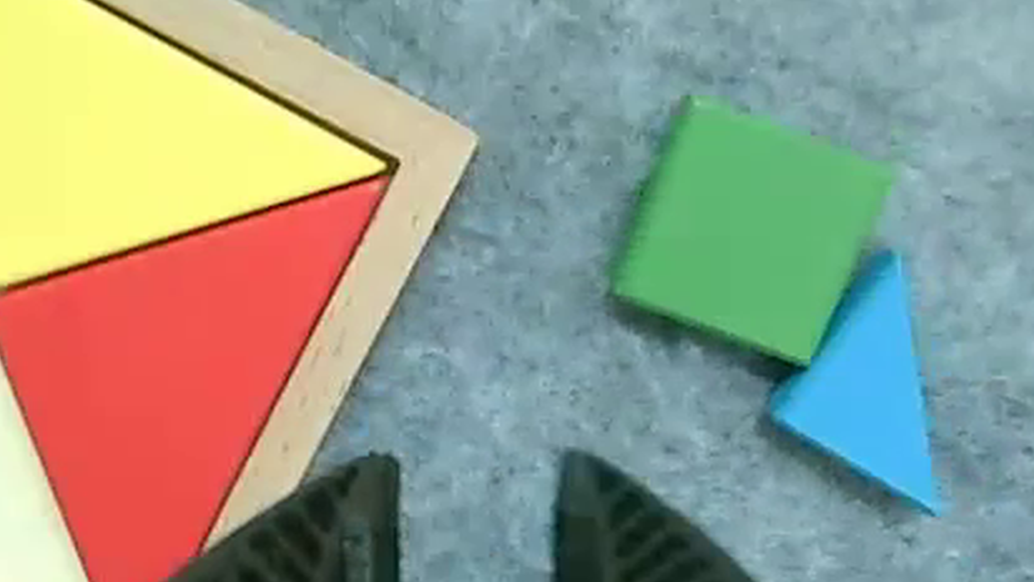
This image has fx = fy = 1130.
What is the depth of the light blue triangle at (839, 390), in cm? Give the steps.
Physical span: about 2.4 cm
Edge pixels: (771, 401), (920, 379)
Apparent span = sqrt((920 - 771)^2 + (401 - 379)^2) = 151 px
Depth = focal length * physical span / apparent span = 1130 * 2.4 / 151 = 18.0 cm
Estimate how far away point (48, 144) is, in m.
0.176
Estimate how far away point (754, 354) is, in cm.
19.4
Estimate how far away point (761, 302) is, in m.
0.182
